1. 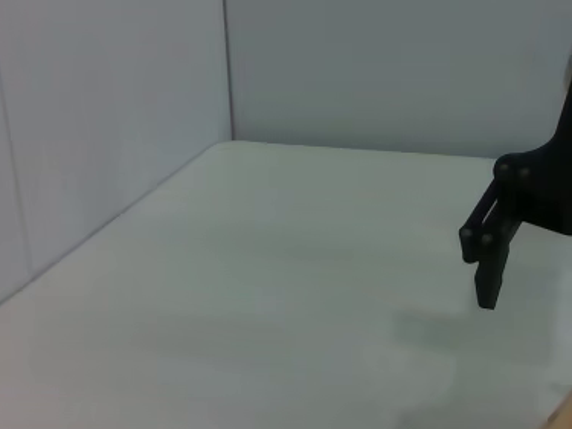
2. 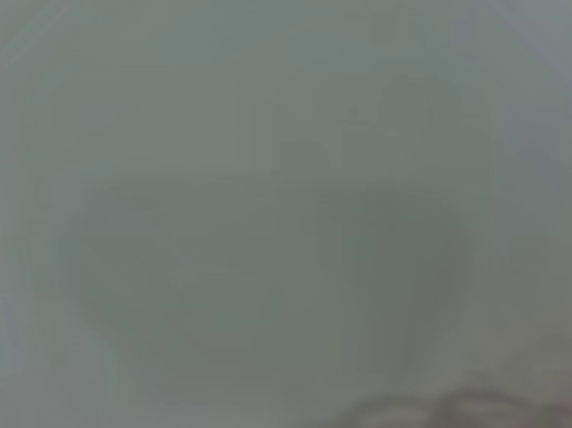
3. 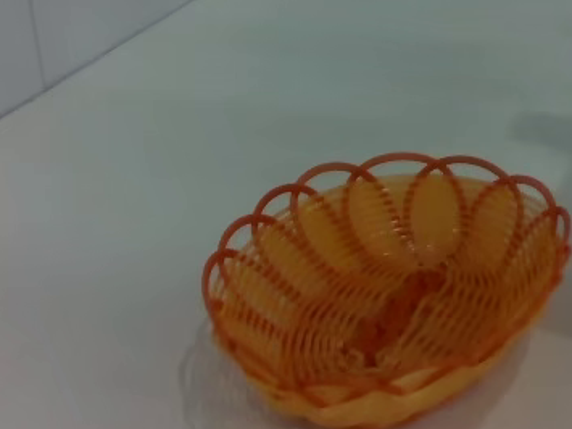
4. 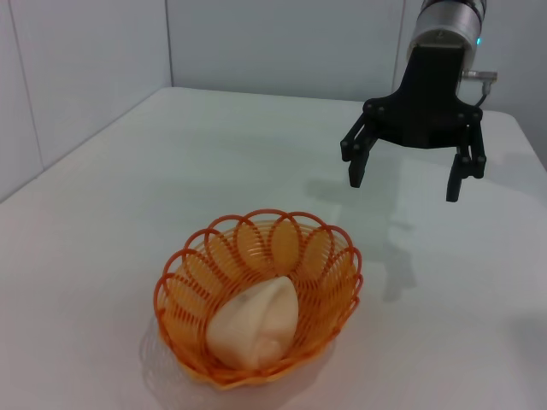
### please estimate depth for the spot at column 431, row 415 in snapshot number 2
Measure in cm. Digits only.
26.7

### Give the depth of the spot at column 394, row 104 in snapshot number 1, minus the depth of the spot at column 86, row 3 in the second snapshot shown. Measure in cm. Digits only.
61.6

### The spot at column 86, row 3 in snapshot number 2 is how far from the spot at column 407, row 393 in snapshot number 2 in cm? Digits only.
10.6

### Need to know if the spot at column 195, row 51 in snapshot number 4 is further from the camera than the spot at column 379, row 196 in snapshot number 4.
yes

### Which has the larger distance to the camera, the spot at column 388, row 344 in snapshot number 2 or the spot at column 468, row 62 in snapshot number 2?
spot at column 468, row 62 in snapshot number 2

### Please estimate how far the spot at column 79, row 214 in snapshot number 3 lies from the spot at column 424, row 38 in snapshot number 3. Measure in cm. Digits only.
32.5

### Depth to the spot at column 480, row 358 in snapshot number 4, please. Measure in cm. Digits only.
34.1

